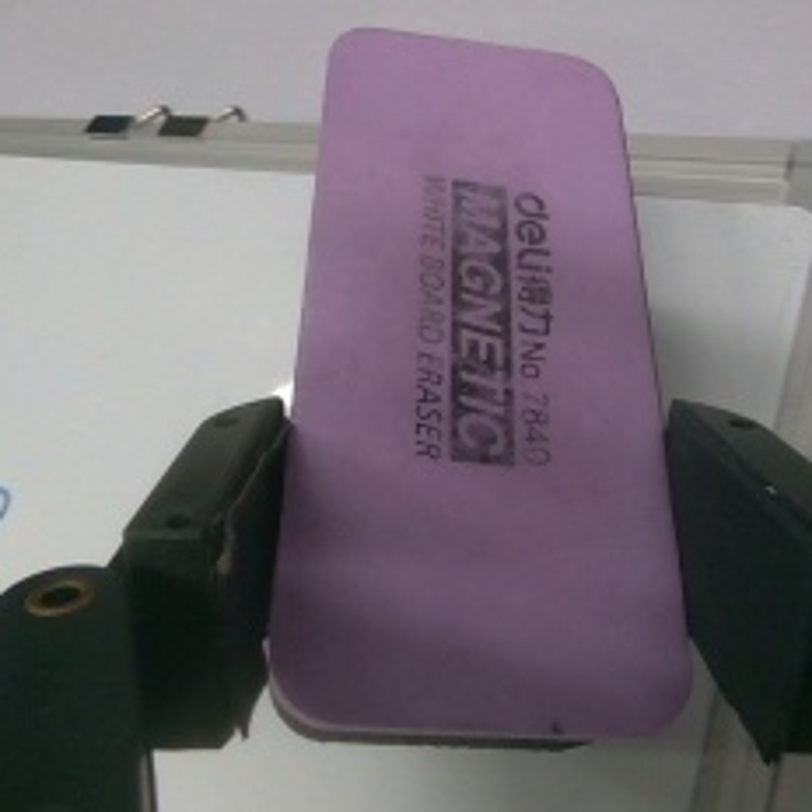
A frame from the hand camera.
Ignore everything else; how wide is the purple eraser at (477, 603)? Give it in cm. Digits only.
4.7

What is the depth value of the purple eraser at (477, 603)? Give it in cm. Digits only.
8.7

